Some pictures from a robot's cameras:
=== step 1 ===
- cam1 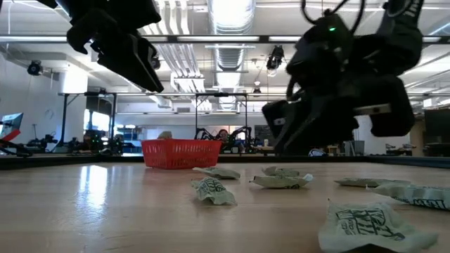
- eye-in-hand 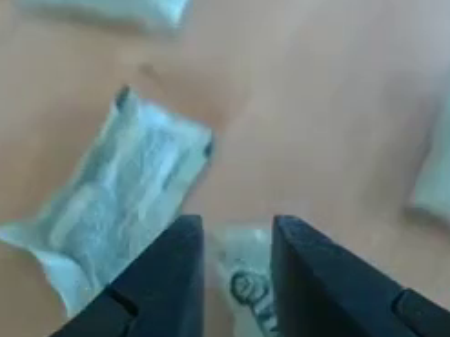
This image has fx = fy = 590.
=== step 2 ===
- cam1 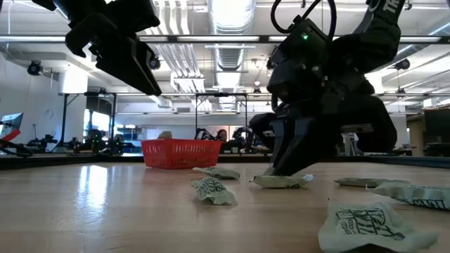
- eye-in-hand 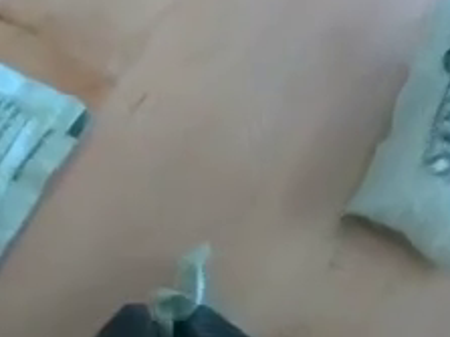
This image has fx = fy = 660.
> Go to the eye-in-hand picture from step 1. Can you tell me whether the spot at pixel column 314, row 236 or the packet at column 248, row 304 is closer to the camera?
the spot at pixel column 314, row 236
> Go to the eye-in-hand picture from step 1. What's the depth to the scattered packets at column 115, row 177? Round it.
14 cm
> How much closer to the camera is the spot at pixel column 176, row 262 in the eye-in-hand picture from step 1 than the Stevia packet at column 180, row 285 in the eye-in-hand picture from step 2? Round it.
3 cm
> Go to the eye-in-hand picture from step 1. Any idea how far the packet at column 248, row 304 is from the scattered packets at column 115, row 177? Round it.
5 cm
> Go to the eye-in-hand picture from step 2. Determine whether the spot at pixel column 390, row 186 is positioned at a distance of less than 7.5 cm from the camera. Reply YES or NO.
NO
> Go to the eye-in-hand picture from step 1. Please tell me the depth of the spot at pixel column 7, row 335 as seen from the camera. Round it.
13 cm
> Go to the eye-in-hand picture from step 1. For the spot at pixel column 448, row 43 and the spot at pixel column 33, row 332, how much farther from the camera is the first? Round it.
6 cm
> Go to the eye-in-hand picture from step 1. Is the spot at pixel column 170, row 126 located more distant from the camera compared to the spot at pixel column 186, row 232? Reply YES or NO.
YES
